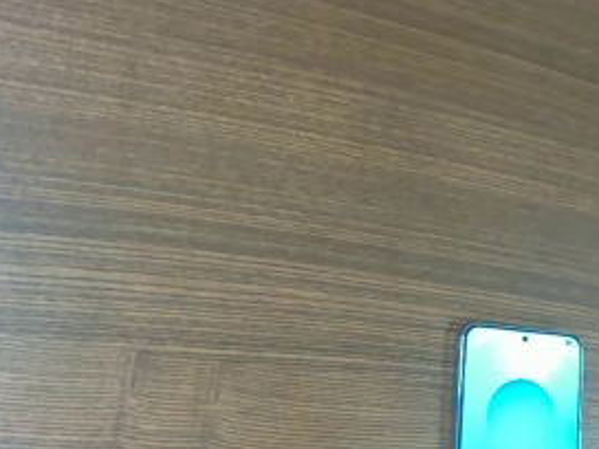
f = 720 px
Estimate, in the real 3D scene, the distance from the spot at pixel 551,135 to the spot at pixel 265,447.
23.3 cm
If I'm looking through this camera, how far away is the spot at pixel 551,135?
39.7 cm
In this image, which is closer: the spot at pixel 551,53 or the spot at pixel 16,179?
the spot at pixel 16,179
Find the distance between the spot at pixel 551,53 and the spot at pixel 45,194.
28.4 cm
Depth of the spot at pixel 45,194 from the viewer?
33.1 cm
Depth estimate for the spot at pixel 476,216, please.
37.5 cm
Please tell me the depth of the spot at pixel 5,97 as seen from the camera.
33.6 cm
